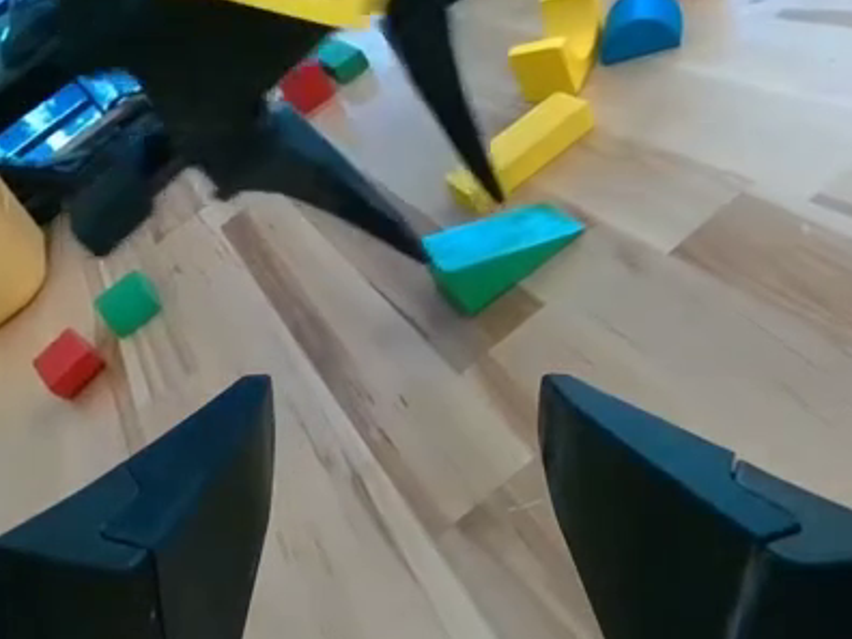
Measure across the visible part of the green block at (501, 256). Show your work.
True size ≈ 6.5 cm
Edges: (436, 280), (584, 227)
Size in pixels = √((584 - 436)² + (280 - 227)²) = 157 px
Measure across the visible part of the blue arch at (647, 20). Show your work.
True size ≈ 3.6 cm
Edges: (605, 31), (680, 13)
Size in pixels = √((680 - 605)² + (31 - 13)²) = 77 px
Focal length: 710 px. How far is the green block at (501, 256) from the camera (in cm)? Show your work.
Depth = focal length · true size / size in pixels = 710 · 6.5 / 157 = 29.4 cm
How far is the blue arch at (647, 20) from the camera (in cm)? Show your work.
Depth = focal length · true size / size in pixels = 710 · 3.6 / 77 = 33.2 cm
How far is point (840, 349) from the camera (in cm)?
20.4
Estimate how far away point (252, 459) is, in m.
0.090
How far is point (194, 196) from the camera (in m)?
0.504
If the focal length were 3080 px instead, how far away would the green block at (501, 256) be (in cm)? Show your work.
Depth = focal length · true size / size in pixels = 3080 · 6.5 / 157 = 127.5 cm
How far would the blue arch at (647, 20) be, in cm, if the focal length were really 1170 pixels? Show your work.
Depth = focal length · true size / size in pixels = 1170 · 3.6 / 77 = 54.7 cm
